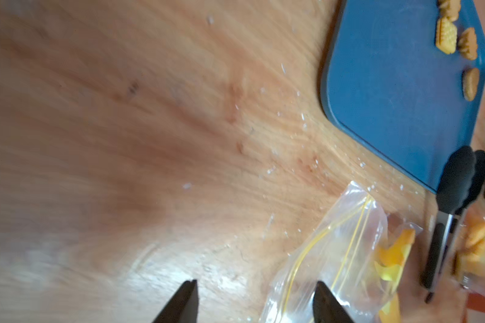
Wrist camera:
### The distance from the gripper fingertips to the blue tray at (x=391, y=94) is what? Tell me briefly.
It's 24.8 centimeters.

